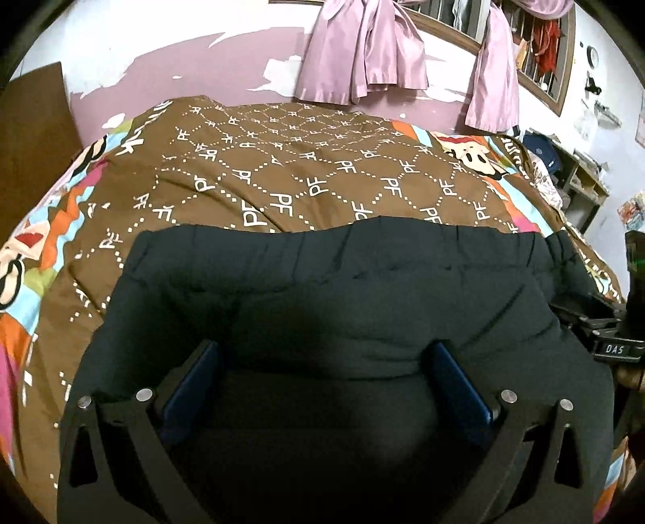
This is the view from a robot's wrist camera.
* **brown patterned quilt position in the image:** 306,169
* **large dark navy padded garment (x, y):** 331,290
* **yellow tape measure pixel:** Not in frame
